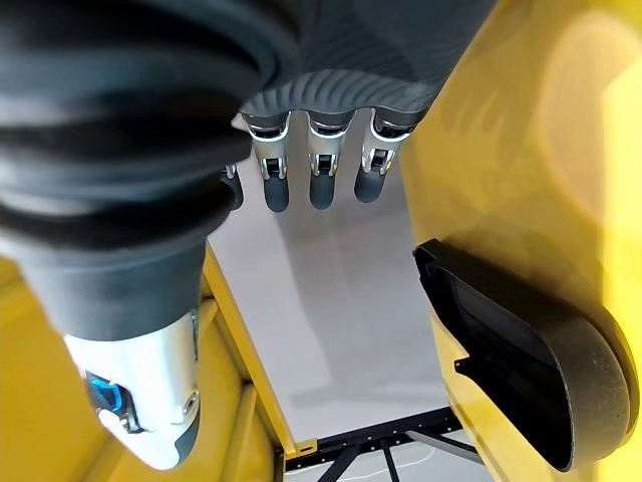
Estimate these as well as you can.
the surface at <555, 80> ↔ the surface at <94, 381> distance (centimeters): 20.7
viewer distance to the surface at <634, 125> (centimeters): 11.6
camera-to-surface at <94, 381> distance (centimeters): 7.0
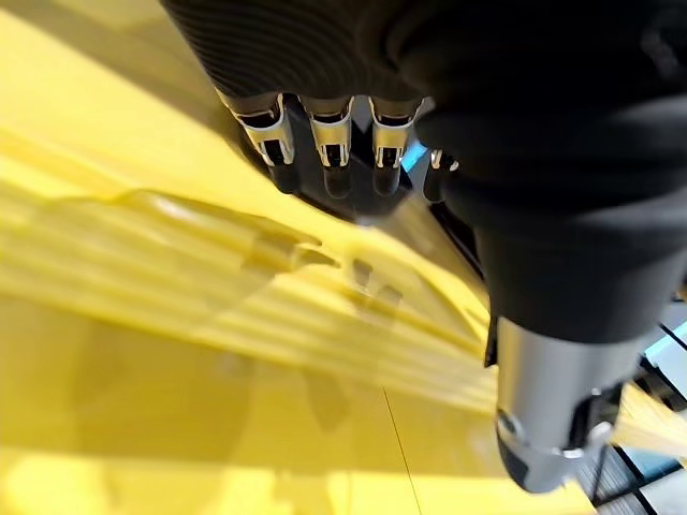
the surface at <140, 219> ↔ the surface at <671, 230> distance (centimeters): 15.6
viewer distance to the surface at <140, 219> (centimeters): 13.4
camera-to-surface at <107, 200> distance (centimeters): 12.9
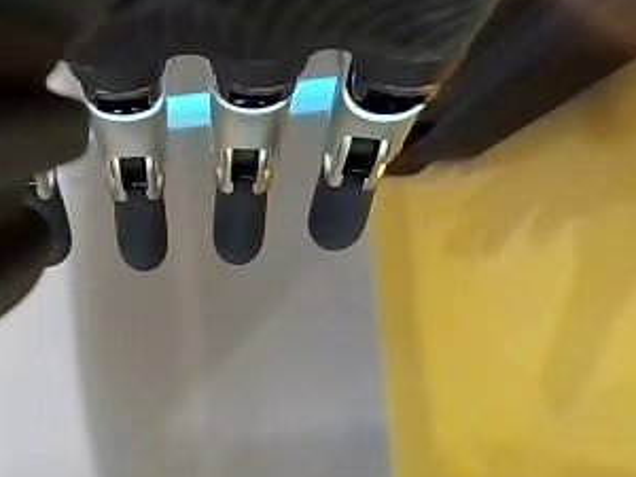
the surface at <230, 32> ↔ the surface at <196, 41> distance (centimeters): 0.4
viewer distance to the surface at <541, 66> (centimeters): 18.0
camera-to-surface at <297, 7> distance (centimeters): 7.8
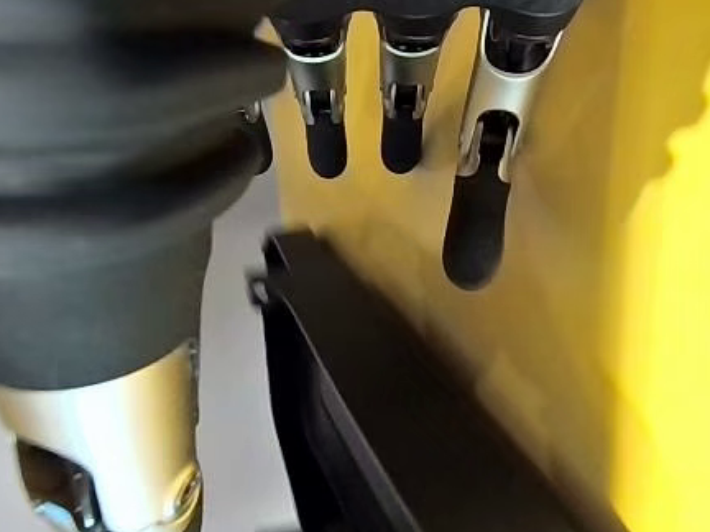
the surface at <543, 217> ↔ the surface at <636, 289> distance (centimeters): 3.1
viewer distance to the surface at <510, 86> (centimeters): 10.7
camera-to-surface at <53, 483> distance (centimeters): 7.3
